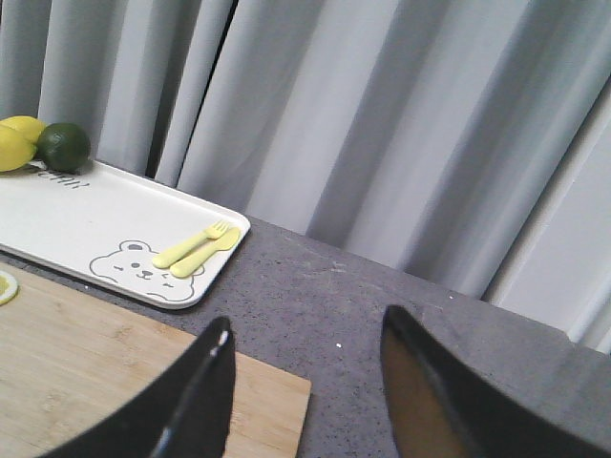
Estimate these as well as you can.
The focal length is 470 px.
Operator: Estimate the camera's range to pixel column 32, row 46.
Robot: about 75.0 cm
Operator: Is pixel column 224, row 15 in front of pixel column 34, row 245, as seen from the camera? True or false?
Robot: false
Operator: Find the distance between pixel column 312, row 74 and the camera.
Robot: about 69.4 cm
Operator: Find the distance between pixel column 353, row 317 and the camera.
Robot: about 58.4 cm
